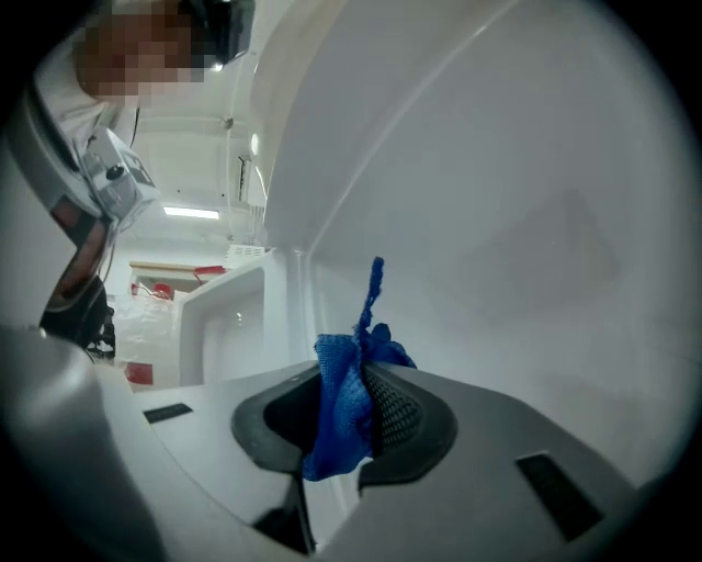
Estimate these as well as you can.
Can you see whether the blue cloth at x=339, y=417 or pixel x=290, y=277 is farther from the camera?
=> Pixel x=290, y=277.
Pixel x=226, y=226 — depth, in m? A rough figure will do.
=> About 2.87 m.
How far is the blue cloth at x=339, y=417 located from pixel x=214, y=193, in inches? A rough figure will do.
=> About 140 in.
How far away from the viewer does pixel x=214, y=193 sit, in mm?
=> About 2204 mm.
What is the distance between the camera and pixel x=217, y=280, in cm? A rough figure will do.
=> About 20 cm.
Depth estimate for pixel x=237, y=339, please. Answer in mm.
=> About 198 mm.
